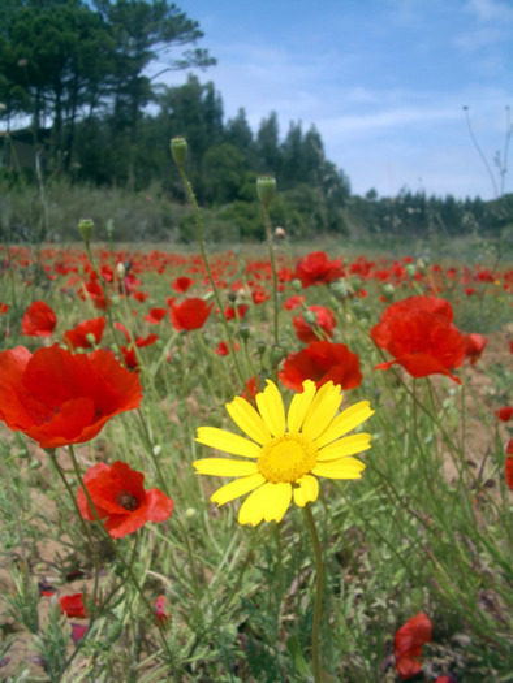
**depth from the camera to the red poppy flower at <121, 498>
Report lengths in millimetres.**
Looks like 307 millimetres.

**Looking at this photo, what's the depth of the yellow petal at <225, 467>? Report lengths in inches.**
The depth is 8.5 inches.

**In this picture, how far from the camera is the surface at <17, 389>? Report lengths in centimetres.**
That's 25.2 centimetres.

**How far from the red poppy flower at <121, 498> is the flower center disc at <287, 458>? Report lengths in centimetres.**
About 11.8 centimetres, straight-line.

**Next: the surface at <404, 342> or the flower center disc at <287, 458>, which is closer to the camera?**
The flower center disc at <287, 458> is the nearer one.

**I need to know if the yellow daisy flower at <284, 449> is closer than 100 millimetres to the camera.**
no

